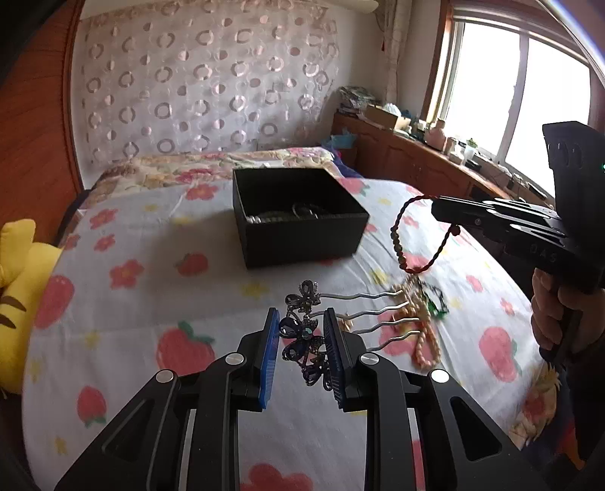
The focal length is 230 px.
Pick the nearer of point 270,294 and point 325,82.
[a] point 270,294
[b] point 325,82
[a] point 270,294
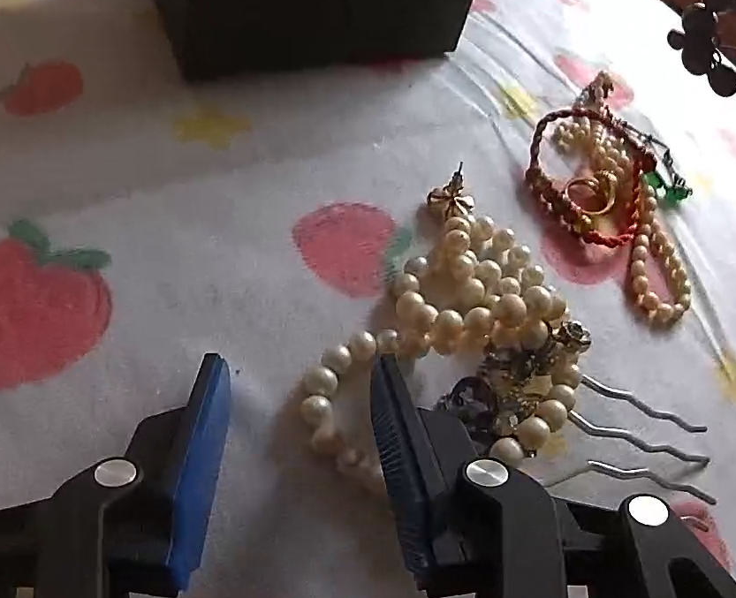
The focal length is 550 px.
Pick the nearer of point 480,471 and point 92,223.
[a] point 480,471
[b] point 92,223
[a] point 480,471
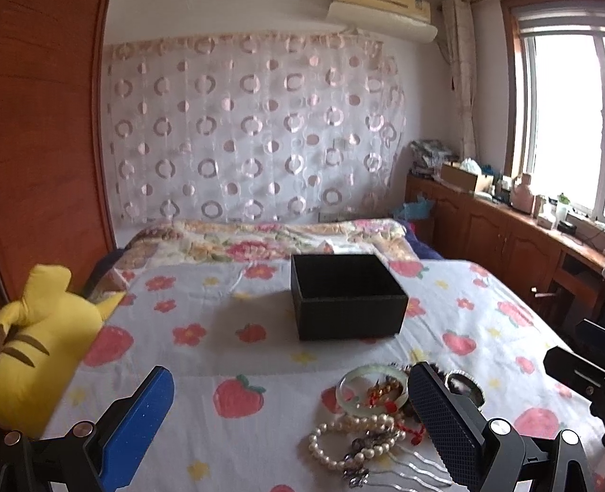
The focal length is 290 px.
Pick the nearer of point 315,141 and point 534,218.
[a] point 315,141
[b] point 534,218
[b] point 534,218
